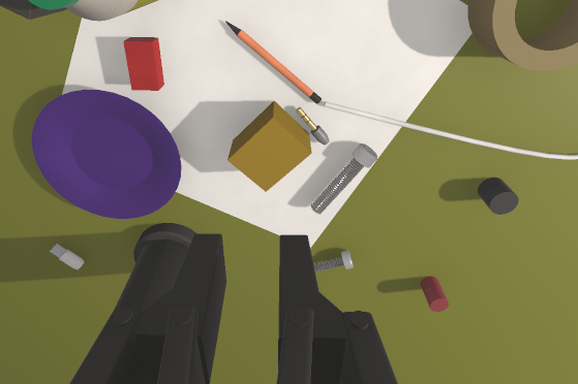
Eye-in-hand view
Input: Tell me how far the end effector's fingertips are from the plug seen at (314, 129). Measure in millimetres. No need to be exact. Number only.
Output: 284
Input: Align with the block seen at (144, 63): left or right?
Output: left
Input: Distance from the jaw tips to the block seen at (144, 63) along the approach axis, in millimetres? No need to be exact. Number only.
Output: 260
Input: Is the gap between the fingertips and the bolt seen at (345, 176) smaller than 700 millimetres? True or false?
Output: True
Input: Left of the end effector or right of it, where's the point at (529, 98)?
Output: right
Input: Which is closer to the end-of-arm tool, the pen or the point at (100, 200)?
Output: pen
